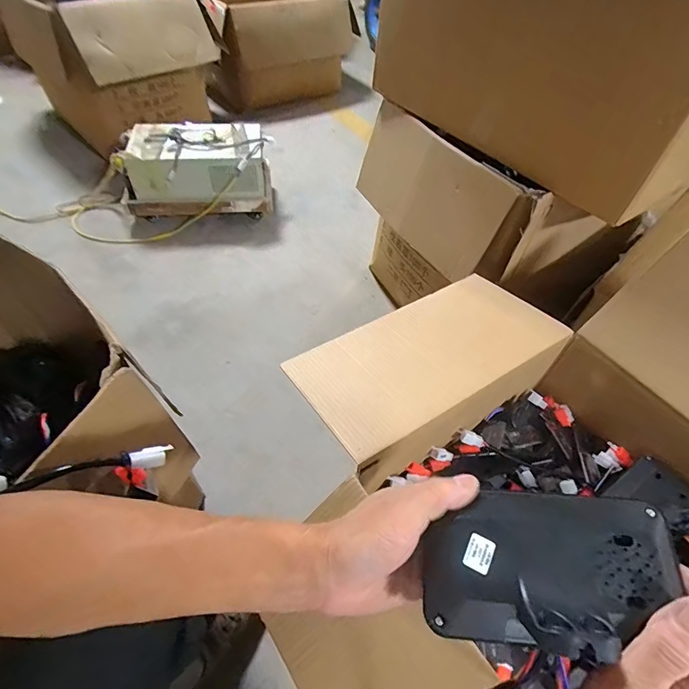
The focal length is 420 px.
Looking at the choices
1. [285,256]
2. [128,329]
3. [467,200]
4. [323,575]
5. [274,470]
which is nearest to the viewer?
[323,575]

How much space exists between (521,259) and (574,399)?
27.5cm

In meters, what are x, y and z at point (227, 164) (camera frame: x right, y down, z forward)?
(-0.365, -0.560, 1.312)

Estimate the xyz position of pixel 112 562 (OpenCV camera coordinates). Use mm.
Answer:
(-144, 136, 263)

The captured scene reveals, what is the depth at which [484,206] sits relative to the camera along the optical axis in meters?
0.76

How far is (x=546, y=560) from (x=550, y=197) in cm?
62.0

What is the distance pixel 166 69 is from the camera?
151.2 cm

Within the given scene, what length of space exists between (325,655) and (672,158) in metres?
0.77

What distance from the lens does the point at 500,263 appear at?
2.630 ft

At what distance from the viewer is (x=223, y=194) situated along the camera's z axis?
1.36 m

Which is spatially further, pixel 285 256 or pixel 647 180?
pixel 285 256

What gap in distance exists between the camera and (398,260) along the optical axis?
109.7cm

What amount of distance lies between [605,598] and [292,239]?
4.480 ft

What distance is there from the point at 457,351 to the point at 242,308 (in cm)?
82.4

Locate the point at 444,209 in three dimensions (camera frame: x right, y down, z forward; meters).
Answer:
(0.197, -0.267, 0.834)

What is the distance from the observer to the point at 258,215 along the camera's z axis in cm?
147.9

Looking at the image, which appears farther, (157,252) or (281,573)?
(157,252)

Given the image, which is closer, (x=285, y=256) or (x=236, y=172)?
(x=236, y=172)

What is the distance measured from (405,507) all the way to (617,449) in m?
0.55

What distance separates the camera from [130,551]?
269 mm

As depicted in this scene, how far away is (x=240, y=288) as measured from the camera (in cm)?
136.0

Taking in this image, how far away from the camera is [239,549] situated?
282mm

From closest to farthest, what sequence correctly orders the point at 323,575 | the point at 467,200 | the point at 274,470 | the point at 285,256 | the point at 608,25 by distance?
1. the point at 323,575
2. the point at 608,25
3. the point at 467,200
4. the point at 274,470
5. the point at 285,256
